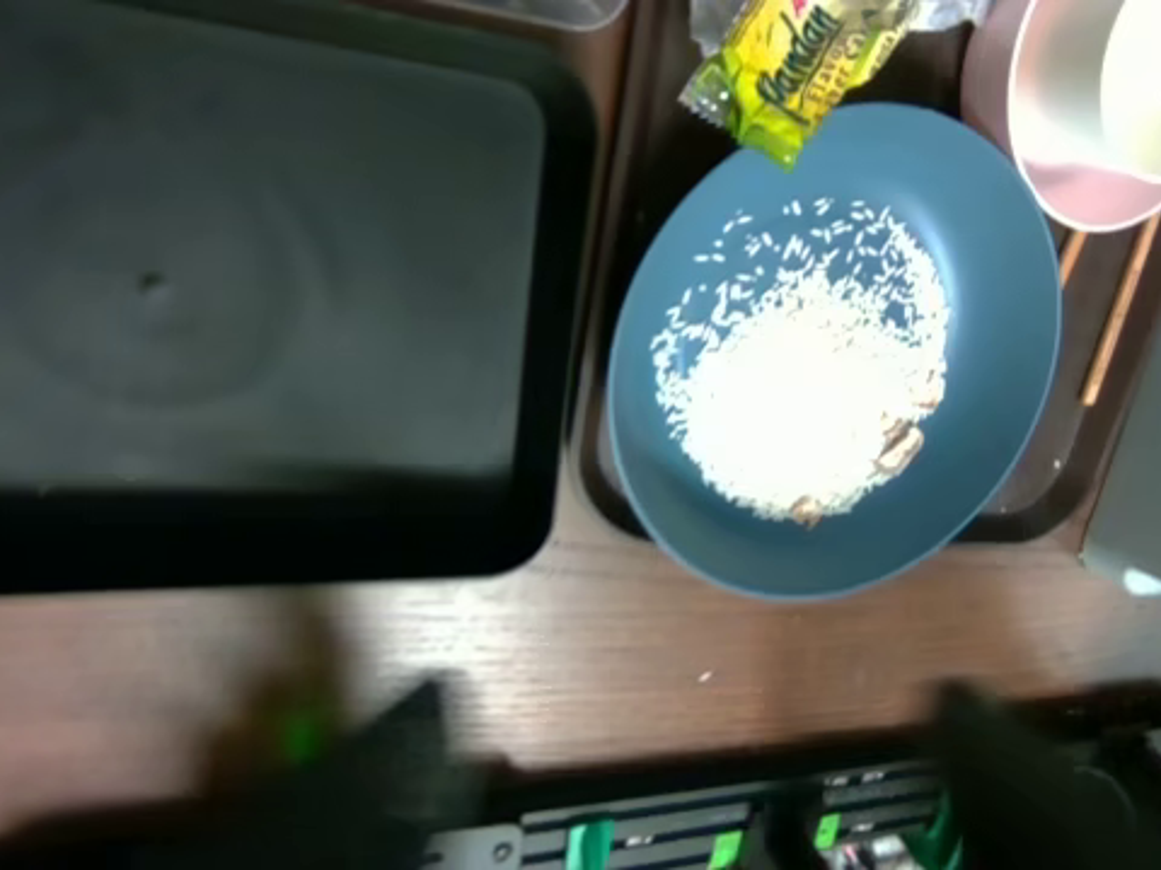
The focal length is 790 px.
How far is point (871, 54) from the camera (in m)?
0.256
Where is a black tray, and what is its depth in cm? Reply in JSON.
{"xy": [255, 192], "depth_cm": 25.6}
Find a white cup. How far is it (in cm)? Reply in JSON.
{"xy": [1152, 68], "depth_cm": 26.3}
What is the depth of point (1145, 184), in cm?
33.1
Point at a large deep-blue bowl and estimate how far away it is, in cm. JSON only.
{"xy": [893, 155], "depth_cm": 30.2}
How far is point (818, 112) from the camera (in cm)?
25.5
